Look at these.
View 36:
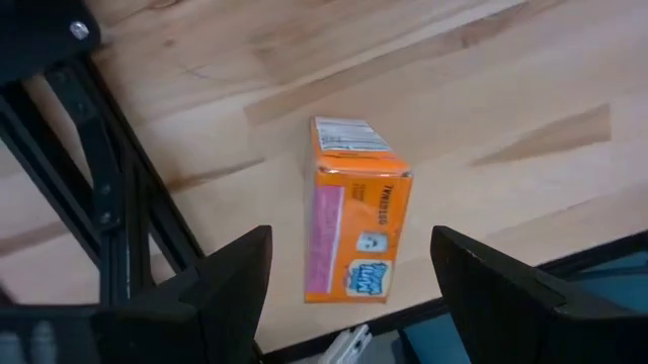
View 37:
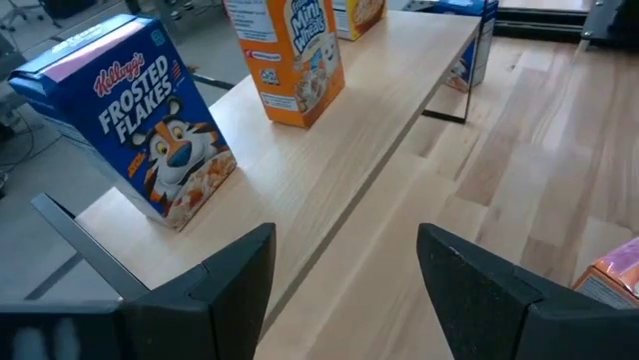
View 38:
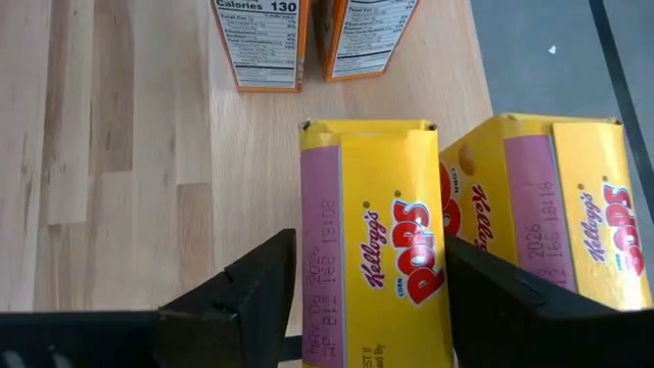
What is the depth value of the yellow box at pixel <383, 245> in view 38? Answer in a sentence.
It's about 85 millimetres away.
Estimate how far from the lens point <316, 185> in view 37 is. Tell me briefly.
Approximately 236 millimetres.
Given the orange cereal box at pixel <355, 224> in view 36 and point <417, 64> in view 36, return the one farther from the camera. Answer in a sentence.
Point <417, 64> in view 36 is further.
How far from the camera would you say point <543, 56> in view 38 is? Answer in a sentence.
That's 1360 millimetres.
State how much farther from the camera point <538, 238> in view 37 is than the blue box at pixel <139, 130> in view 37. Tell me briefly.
Roughly 143 millimetres.
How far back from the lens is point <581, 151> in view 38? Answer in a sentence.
It's about 93 millimetres away.
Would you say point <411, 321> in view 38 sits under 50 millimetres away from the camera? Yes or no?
no
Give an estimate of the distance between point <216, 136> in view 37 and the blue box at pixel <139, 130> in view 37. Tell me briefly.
About 60 millimetres.
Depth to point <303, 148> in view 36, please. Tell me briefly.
258 millimetres or so.
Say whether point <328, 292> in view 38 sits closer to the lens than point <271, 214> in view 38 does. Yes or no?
yes
